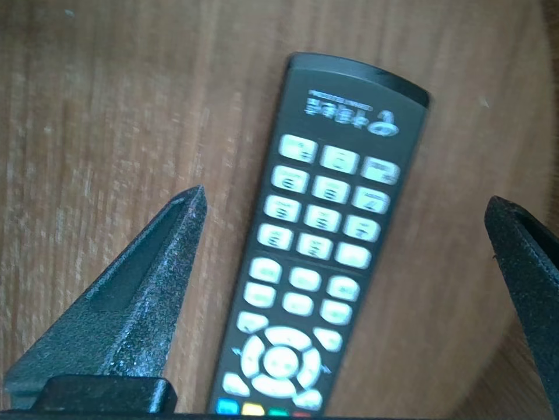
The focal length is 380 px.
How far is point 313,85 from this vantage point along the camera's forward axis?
119 mm

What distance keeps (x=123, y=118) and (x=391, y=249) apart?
0.118 m

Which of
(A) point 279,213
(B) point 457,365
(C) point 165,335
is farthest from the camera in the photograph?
(B) point 457,365

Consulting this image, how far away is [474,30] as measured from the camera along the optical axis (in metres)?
0.135

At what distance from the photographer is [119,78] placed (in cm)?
14.5

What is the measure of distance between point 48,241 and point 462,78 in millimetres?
177

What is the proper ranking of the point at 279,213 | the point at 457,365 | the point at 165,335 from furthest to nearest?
1. the point at 457,365
2. the point at 279,213
3. the point at 165,335

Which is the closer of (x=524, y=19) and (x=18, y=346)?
(x=524, y=19)

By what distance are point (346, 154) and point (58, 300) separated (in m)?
0.135

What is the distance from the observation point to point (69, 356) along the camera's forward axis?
0.067 metres

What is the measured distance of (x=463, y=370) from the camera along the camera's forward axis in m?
0.168

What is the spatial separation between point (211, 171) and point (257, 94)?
0.034 metres

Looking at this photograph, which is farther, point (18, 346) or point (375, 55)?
point (18, 346)

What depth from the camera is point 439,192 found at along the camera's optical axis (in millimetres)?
149

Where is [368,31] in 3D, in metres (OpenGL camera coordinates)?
(0.033, 0.066, -0.137)

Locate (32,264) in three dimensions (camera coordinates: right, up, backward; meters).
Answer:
(-0.100, -0.022, -0.164)

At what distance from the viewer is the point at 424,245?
15.4 cm

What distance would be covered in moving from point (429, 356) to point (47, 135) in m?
0.184

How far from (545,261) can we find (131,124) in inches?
5.60

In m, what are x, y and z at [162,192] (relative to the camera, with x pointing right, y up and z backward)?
(-0.046, 0.007, -0.154)

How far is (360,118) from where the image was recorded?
121 mm

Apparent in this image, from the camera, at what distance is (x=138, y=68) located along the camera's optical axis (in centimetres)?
14.4

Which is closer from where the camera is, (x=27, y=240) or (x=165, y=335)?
(x=165, y=335)
